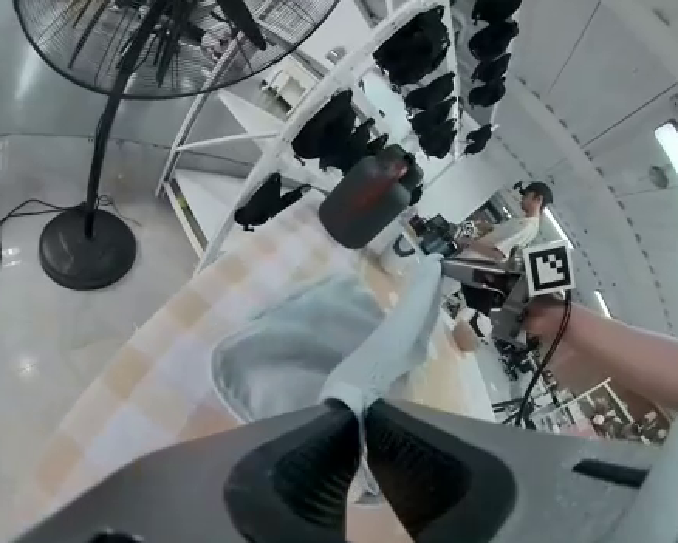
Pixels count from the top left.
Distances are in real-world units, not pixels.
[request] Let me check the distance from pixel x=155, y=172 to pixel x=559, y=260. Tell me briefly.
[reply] 62.5 in or so.
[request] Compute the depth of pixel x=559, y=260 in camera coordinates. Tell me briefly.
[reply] Looks like 8.7 in.
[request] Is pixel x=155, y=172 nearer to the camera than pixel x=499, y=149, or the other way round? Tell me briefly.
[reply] Pixel x=155, y=172, I think.
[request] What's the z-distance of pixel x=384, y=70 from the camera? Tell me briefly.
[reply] I'd say 26.8 in.
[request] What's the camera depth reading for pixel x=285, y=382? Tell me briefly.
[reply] 7.5 in from the camera.
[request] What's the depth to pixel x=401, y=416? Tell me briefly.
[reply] It's roughly 3.2 in from the lens.
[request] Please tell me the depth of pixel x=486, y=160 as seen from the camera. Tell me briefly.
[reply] Roughly 163.8 in.
